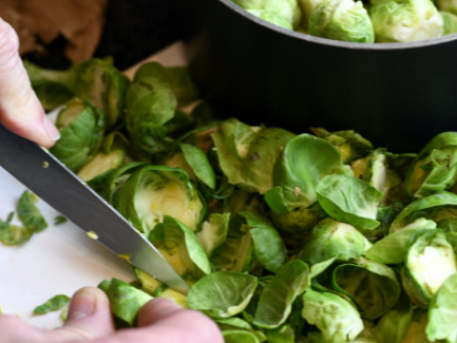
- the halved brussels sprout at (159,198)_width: 3.2 centimetres
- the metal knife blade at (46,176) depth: 29.7 centimetres
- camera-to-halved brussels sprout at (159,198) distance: 31.1 centimetres
